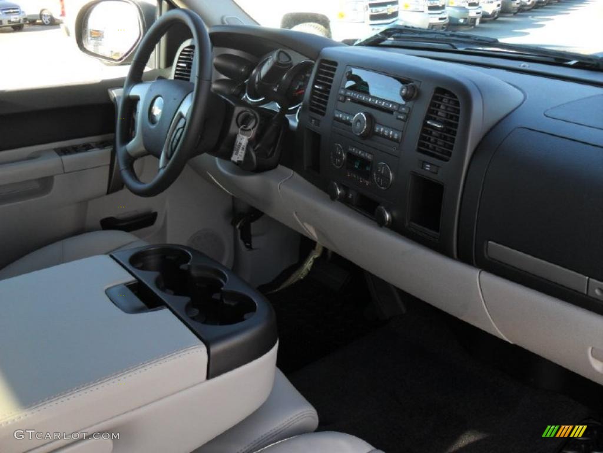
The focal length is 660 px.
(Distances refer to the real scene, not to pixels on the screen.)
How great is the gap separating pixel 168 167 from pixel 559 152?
99 cm

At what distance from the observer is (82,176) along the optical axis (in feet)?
7.71

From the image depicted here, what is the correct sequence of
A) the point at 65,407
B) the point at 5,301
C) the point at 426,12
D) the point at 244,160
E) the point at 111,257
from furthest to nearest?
the point at 426,12, the point at 244,160, the point at 111,257, the point at 5,301, the point at 65,407

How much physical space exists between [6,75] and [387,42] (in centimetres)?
148

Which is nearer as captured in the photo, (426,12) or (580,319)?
(580,319)

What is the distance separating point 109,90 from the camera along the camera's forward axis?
243cm

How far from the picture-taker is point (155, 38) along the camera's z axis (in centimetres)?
197

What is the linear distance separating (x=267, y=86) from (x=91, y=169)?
76cm

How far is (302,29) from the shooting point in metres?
2.16

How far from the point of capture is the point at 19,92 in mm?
2250

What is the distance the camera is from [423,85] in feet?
5.12

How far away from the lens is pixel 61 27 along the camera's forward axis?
10.4 feet

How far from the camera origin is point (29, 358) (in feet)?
3.79

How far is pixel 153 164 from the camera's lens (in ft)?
8.30

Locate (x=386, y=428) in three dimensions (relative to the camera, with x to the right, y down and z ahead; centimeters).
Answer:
(28, 65, 213)

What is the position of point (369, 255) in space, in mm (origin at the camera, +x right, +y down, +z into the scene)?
(197, 83, 1903)

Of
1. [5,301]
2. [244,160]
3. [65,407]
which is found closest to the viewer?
[65,407]

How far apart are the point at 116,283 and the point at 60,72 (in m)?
1.47

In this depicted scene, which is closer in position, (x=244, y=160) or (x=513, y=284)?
(x=513, y=284)

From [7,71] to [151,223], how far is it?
0.91m

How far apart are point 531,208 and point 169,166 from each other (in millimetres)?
937

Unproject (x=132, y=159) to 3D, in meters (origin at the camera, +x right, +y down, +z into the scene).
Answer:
(-0.53, -0.21, 2.05)

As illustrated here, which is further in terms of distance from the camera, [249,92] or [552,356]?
[249,92]
